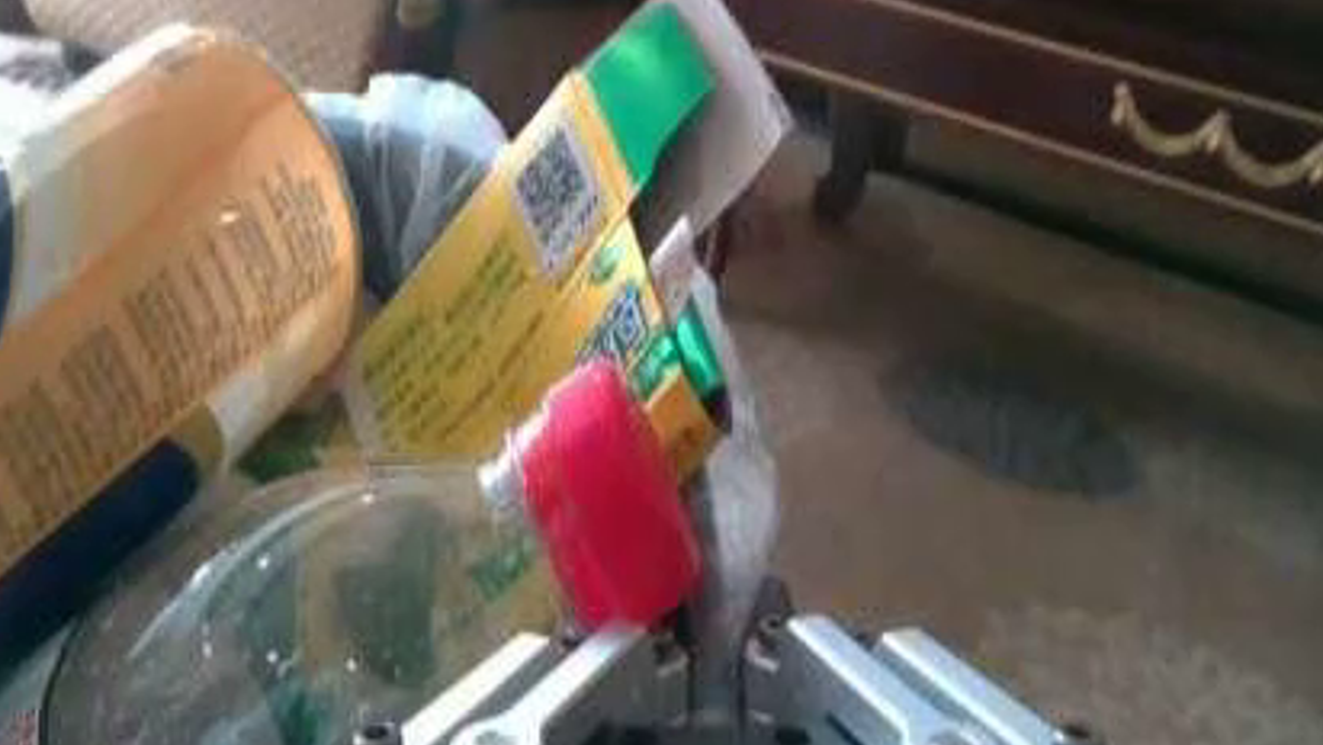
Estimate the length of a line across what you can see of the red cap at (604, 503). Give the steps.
Real size ~ 2.3 cm
Edge pixels: (540, 531), (676, 473)
Apparent size = sqrt((676 - 540)**2 + (531 - 473)**2) = 148 px
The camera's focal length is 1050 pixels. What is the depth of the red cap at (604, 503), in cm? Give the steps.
Distance = focal length * real size / apparent size = 1050 * 2.3 / 148 = 16.3 cm
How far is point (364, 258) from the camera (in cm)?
23.2
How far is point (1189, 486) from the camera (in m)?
1.403
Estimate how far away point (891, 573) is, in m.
1.088
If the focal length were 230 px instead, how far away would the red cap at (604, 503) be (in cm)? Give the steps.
Distance = focal length * real size / apparent size = 230 * 2.3 / 148 = 3.6 cm
